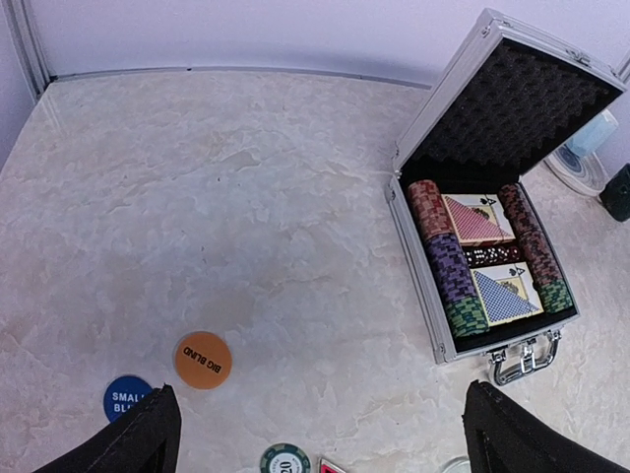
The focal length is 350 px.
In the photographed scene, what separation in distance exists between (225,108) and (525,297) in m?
0.434

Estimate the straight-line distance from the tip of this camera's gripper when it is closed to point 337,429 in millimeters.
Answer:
200

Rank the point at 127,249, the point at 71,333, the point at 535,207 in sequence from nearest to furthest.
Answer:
1. the point at 71,333
2. the point at 127,249
3. the point at 535,207

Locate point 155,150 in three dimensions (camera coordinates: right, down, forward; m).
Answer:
(-0.191, -0.103, 0.375)

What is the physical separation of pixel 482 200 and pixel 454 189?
41 mm

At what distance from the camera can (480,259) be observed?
35.4 cm

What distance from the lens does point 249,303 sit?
0.305 m

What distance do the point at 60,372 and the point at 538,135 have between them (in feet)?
1.841

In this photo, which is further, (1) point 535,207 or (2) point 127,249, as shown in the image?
(1) point 535,207

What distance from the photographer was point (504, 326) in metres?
0.308

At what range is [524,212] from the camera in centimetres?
37.7

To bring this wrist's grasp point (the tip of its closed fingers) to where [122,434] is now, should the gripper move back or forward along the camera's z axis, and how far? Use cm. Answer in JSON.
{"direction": "back", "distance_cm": 3.0}

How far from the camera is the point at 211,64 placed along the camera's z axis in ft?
1.632

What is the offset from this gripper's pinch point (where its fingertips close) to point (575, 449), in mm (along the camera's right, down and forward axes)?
(54, -5, -45)

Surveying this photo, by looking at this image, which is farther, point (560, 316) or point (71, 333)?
point (560, 316)

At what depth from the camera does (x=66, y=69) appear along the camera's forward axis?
0.436 meters

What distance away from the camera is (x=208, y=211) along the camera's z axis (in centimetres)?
34.5

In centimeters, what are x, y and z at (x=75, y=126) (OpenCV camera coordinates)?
(-32.3, -14.8, 37.3)

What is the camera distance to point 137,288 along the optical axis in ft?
0.949

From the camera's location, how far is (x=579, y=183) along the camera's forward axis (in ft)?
1.576

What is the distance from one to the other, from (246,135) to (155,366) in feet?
0.930

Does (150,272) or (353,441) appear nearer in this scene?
(353,441)

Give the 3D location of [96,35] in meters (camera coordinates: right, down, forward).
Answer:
(-0.338, -0.310, 0.399)

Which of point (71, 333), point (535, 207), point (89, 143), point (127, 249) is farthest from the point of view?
point (535, 207)

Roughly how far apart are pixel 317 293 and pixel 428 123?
0.618ft

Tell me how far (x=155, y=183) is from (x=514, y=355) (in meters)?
0.436

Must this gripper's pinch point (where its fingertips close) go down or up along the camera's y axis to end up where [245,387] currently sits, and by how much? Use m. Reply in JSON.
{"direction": "down", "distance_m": 0.074}
